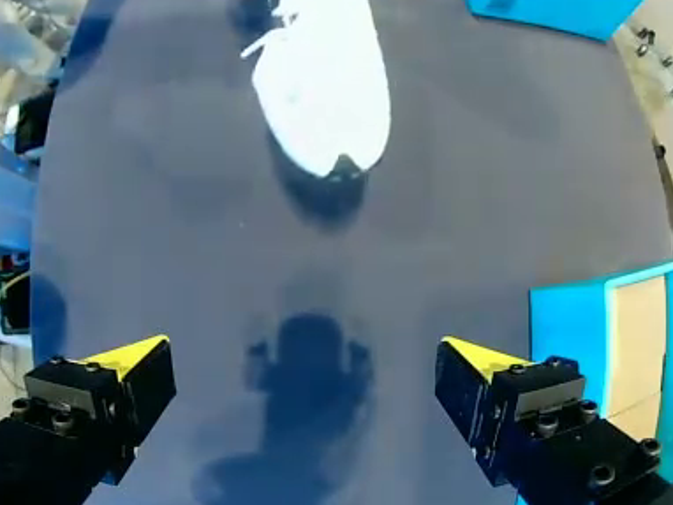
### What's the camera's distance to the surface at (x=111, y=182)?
Roughly 0.397 metres from the viewpoint.

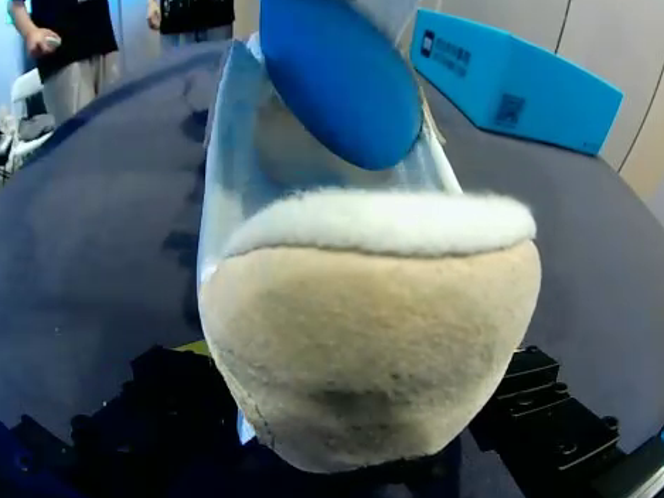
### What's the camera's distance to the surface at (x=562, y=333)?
Roughly 0.148 metres from the viewpoint.

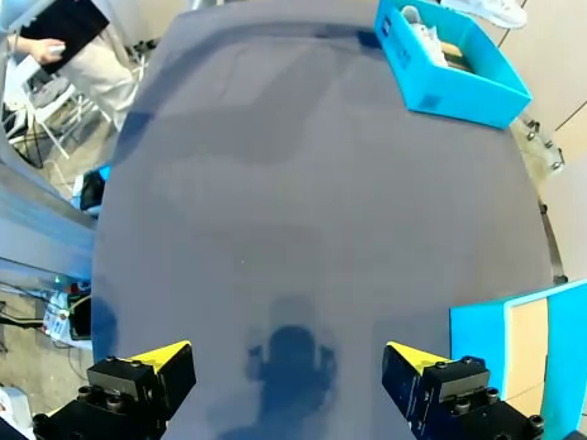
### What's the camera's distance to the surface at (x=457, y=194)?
Roughly 0.444 metres from the viewpoint.

